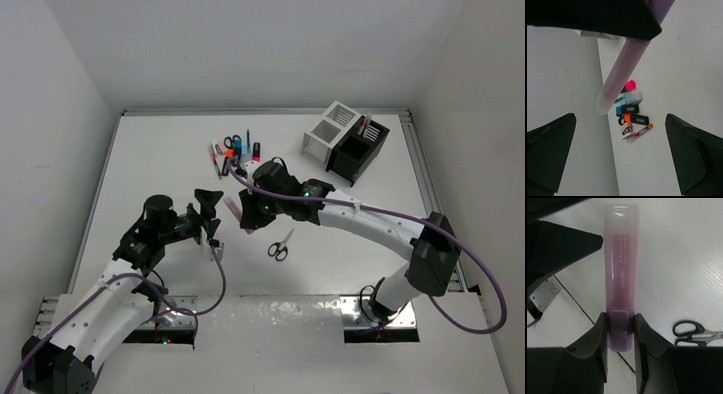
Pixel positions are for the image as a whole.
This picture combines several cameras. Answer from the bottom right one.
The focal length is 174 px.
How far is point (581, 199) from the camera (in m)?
0.08
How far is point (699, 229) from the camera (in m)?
0.27
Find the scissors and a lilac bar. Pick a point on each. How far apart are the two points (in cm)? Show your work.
Scissors: pixel (710, 335), depth ≈ 28.1 cm
Lilac bar: pixel (621, 270), depth ≈ 12.1 cm
Difference across the image ≈ 16.8 cm
Depth difference = 28.1 - 12.1 = 16.0 cm
Distance = sqrt(difference across the image^2 + depth difference^2) = sqrt(16.8^2 + 16.0^2) = 23.2 cm
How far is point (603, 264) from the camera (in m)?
0.33
